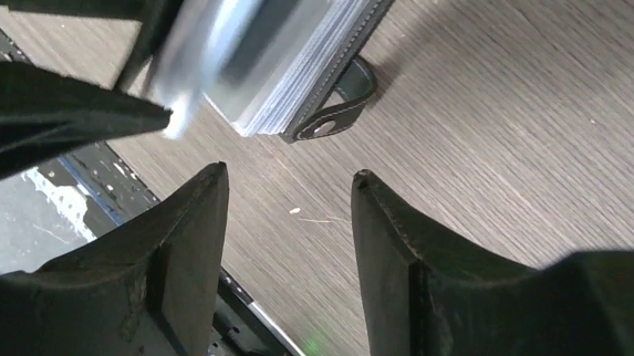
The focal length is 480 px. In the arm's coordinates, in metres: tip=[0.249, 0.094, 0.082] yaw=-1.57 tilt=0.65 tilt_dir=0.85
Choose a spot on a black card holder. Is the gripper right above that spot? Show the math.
Black card holder: at (346, 77)
Spot straight below the gripper: (373, 97)
Gap right in the picture ~ -0.014 m
Gap up in the picture ~ 0.005 m
Picture right, in the arm's axes = (cos(yaw), sin(yaw)) = (cos(-1.57), sin(-1.57)) = (0.001, -1.000)
Picture up, in the arm's axes = (-sin(yaw), cos(yaw)) = (1.000, 0.001)
Move = gap right * picture right + gap up * picture up = -0.014 * (0.001, -1.000) + 0.005 * (1.000, 0.001) = (0.005, 0.014) m
Goal = tip + move = (0.249, 0.094) + (0.005, 0.014) = (0.254, 0.108) m
Distance to move = sqrt(0.005**2 + 0.014**2) = 0.015 m
Lined up (within 0.02 m)? 0.015 < 0.02, so yes
